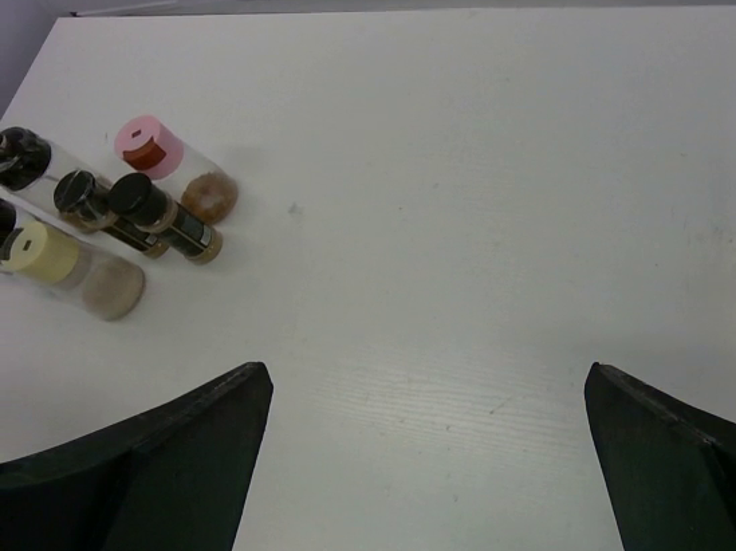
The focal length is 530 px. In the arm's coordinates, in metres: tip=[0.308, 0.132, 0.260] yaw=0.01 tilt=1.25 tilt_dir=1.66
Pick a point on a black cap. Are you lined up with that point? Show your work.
Black cap: at (136, 200)
Spot straight below the gripper: (514, 458)
Error right in the picture ≈ -0.280 m
Error up in the picture ≈ 0.198 m
Picture right, in the arm's axes = (cos(yaw), sin(yaw)) = (cos(0.01), sin(0.01)) = (1.000, 0.010)
Picture up, in the arm's axes = (-sin(yaw), cos(yaw)) = (-0.010, 1.000)
Move = error right × picture right + error up × picture up = -0.280 × (1.000, 0.010) + 0.198 × (-0.010, 1.000) = (-0.282, 0.195) m
Target = tip + move = (0.308, 0.132) + (-0.282, 0.195) = (0.026, 0.327) m
Distance to move = √((-0.282)² + 0.195²) = 0.343 m
Lined up (within 0.02 m)? 0.343 ≥ 0.02, so no
